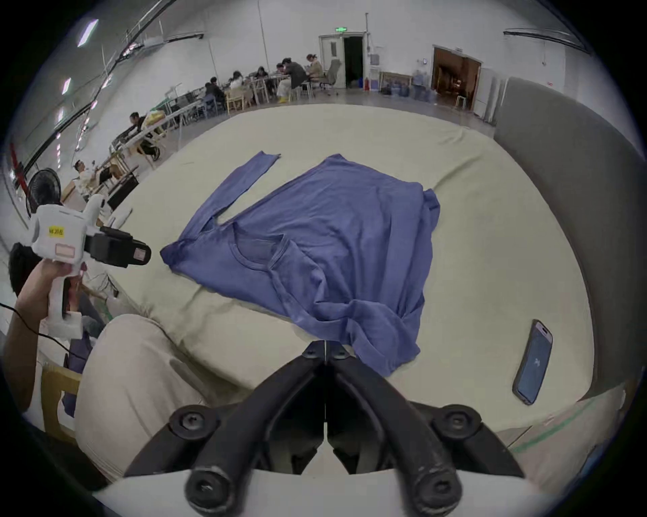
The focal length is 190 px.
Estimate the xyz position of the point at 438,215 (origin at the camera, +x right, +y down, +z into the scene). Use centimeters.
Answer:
(24.7, -9.3, 35.9)

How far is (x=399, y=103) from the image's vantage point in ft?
11.339

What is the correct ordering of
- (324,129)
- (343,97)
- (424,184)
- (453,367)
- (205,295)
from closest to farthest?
1. (453,367)
2. (205,295)
3. (424,184)
4. (324,129)
5. (343,97)

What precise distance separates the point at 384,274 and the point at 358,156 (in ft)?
1.356

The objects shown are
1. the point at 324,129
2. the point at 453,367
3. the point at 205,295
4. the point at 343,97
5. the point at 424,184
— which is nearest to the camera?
the point at 453,367

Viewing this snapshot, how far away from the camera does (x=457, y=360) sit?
0.205 meters

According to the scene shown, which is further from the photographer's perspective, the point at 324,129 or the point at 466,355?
the point at 324,129

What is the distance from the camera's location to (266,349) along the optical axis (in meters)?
0.245

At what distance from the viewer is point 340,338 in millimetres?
243

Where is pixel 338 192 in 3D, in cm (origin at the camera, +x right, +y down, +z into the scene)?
(3.4, -15.1, 41.7)

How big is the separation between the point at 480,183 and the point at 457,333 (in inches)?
19.67

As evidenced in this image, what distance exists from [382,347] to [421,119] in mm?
1226

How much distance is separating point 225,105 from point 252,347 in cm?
662.4

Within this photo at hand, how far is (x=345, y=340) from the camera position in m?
0.242

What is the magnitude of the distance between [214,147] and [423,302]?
40.70 inches

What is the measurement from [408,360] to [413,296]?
9.7 centimetres

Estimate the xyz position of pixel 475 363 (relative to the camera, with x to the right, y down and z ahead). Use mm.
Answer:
(225, 155, 196)

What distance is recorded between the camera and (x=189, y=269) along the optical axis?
0.323 metres

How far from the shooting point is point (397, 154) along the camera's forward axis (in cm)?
52.9

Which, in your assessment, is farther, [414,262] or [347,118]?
[347,118]

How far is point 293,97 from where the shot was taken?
3.594 m

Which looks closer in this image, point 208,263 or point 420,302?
point 420,302

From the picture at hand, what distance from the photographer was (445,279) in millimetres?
279
